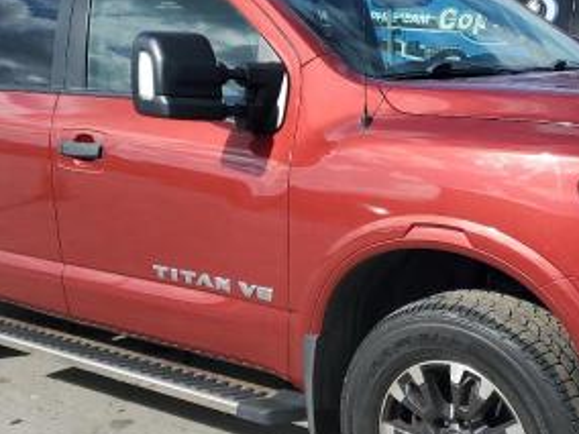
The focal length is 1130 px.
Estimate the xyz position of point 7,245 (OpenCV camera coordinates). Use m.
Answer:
(-1.17, 0.12, 4.74)

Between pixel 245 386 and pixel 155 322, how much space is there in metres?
0.43

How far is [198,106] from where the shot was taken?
354 cm

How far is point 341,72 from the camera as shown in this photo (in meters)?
3.56

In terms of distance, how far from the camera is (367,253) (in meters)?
3.36

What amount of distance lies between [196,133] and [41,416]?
1667 millimetres

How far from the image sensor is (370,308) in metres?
3.68

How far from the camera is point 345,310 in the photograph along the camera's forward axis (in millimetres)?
3599

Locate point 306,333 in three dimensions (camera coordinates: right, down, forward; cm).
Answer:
(6, 37, 361)

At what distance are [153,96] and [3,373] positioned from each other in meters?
2.45

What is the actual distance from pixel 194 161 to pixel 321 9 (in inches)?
26.4

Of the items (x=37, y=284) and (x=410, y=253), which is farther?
(x=37, y=284)

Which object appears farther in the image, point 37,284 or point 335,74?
point 37,284

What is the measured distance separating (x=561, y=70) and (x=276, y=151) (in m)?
1.20

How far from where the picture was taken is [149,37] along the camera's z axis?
3566 mm

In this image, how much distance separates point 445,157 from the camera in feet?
10.4

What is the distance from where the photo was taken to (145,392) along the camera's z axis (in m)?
5.06

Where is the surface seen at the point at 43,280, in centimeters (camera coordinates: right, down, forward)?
(-99, 26, 459)

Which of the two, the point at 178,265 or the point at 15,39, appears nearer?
the point at 178,265

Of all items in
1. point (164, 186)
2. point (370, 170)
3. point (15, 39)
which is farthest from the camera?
point (15, 39)

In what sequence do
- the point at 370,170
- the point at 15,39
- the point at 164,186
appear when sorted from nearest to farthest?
1. the point at 370,170
2. the point at 164,186
3. the point at 15,39

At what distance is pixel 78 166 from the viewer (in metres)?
4.28

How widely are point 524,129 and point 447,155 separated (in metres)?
0.23
